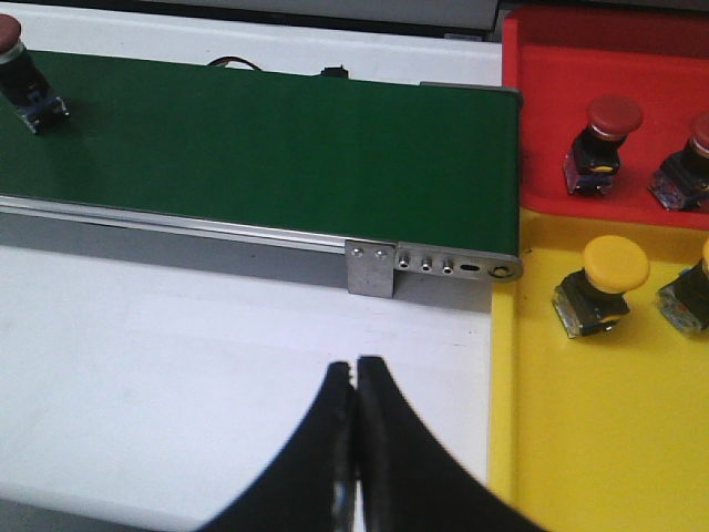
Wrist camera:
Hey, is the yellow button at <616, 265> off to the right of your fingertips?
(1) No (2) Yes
(2) Yes

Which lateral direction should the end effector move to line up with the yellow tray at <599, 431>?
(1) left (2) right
(2) right

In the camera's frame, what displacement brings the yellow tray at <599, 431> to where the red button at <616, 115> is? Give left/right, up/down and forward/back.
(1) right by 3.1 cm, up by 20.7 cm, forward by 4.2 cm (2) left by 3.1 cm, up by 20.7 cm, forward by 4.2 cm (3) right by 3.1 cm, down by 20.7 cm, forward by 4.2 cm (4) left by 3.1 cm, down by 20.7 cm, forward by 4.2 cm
(1) right by 3.1 cm, up by 20.7 cm, forward by 4.2 cm

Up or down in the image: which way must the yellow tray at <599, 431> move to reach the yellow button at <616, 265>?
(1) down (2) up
(2) up

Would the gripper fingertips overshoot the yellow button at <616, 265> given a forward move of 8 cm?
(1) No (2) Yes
(1) No

